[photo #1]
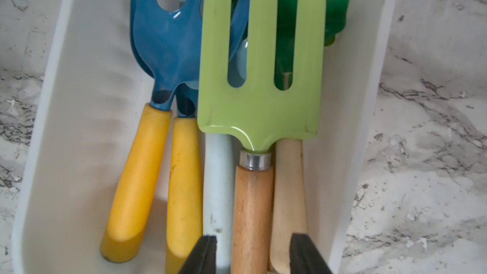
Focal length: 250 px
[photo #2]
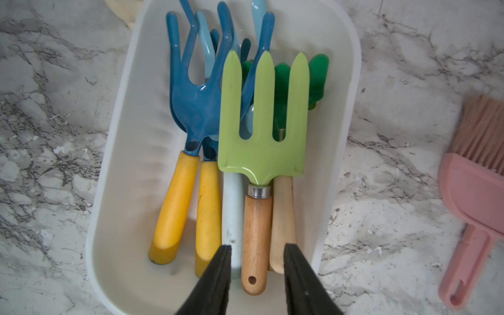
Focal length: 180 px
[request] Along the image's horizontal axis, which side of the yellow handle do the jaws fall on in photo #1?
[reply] right
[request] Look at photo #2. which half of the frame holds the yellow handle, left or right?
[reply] left
